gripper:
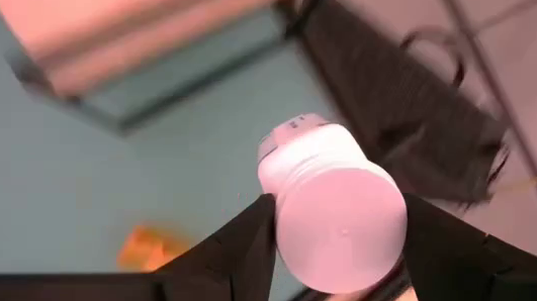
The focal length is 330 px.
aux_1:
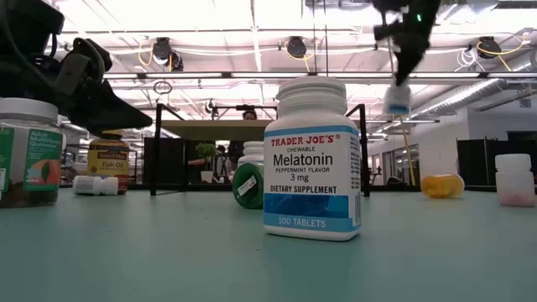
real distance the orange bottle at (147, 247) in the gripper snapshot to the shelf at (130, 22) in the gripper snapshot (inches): 7.5
